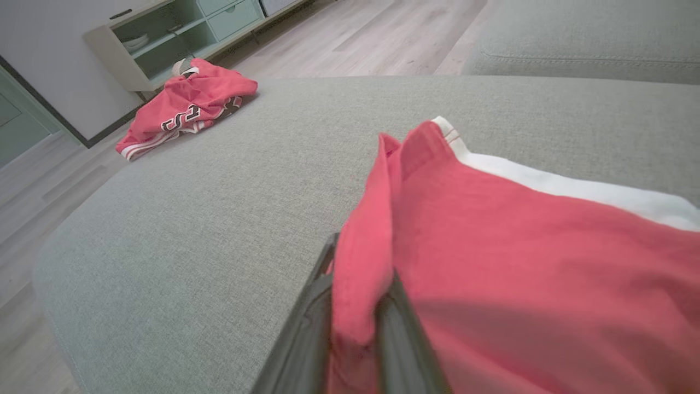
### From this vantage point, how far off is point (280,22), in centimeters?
~250 cm.

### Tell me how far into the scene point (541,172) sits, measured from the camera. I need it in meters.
~0.17 m.

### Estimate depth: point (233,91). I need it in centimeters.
~40 cm.

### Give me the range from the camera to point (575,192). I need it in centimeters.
~15 cm.

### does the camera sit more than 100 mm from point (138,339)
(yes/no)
Yes.

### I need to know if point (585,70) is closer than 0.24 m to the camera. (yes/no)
No.

